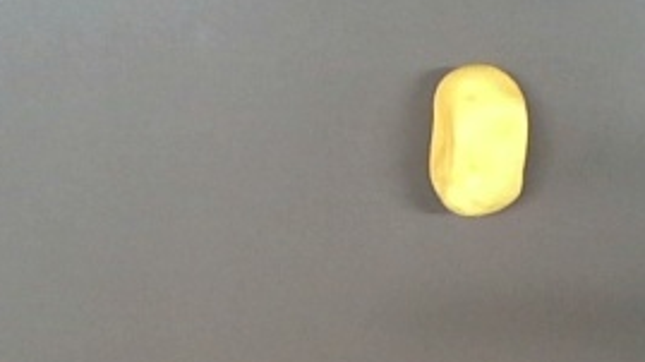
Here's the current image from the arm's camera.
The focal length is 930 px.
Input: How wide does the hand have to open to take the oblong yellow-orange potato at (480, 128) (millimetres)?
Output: Approximately 57 millimetres
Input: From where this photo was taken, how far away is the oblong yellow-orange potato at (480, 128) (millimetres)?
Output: Approximately 555 millimetres
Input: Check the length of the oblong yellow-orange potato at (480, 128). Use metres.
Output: Approximately 0.090 metres
